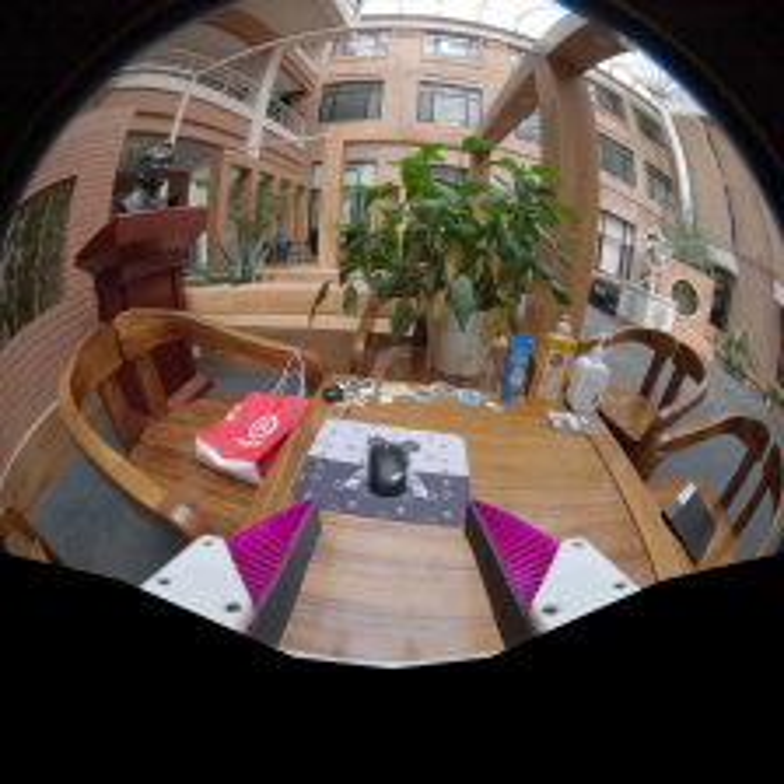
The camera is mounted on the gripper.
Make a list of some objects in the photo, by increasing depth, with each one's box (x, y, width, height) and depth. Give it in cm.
black computer mouse: [368, 444, 38, 53]; 43.2 cm
gray mouse pad: [294, 420, 175, 105]; 44.0 cm
wooden chair: [60, 308, 266, 231]; 58.3 cm
orange bottle: [528, 315, 50, 95]; 59.6 cm
white pump bottle: [567, 332, 42, 81]; 60.6 cm
blue tube: [500, 336, 32, 70]; 61.1 cm
black computer mouse: [322, 385, 21, 17]; 62.0 cm
red paper bag: [196, 392, 112, 91]; 68.0 cm
small sticker: [458, 388, 22, 18]; 68.8 cm
wooden chair: [350, 298, 77, 76]; 102.8 cm

